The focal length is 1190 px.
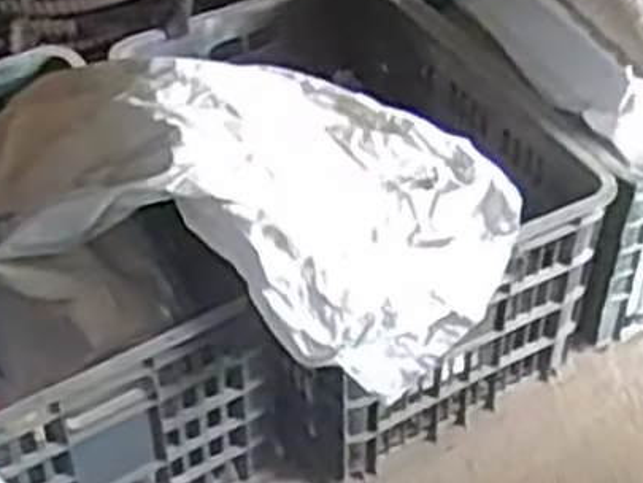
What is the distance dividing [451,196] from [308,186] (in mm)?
136

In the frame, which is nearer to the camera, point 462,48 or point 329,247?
point 329,247

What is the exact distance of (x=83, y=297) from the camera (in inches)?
45.14

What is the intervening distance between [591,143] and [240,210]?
0.412m

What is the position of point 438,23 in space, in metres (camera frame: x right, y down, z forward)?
(0.142, -0.263, 1.437)

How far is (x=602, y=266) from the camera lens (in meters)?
1.243

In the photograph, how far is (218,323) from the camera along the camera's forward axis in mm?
1042

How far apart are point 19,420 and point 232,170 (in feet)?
0.867

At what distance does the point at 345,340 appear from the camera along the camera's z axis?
3.270ft

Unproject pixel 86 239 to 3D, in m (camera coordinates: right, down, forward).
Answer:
(-0.212, -0.002, 1.104)

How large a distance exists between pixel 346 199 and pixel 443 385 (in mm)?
272

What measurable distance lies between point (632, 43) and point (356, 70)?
40.9cm

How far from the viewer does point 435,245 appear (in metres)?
1.057

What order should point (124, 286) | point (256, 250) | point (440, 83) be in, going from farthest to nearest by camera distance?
point (440, 83) > point (124, 286) > point (256, 250)

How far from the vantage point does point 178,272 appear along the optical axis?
1186 mm

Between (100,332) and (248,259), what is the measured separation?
226 millimetres

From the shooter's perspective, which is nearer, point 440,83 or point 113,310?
point 113,310

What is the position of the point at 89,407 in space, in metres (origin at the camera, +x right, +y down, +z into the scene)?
(-0.194, 0.140, 1.018)

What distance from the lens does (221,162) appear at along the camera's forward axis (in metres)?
1.017

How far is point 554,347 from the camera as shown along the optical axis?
1298 mm

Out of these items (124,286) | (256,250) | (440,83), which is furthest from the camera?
(440,83)

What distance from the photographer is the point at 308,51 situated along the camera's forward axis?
1468 millimetres

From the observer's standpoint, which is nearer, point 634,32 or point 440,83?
point 634,32
